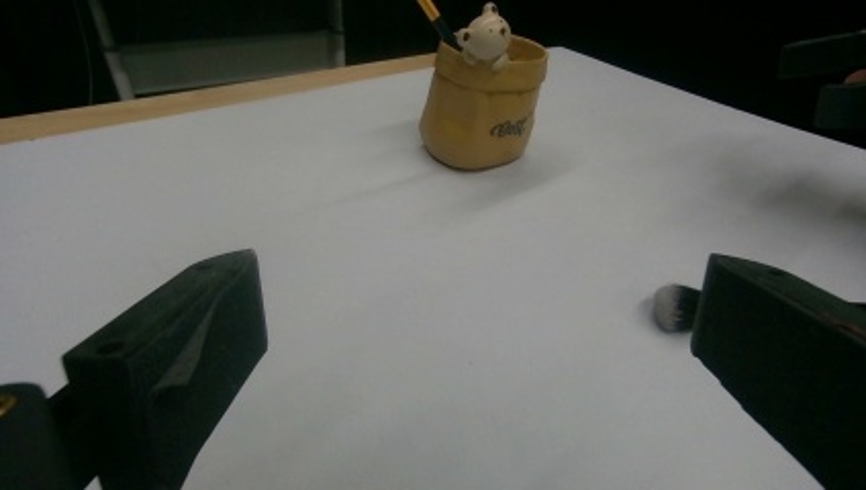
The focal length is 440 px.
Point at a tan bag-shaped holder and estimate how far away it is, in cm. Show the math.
Pixel: (476, 125)
Endpoints: (429, 89), (534, 113)
Apparent span = √((534 − 429)² + (113 − 89)²) = 108 px
Actual span ≈ 7.6 cm
Distance = focal length × actual span / apparent span = 440 × 7.6 / 108 = 31.0 cm
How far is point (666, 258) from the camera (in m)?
0.265
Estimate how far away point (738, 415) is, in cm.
18.6
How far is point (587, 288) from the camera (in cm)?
23.7
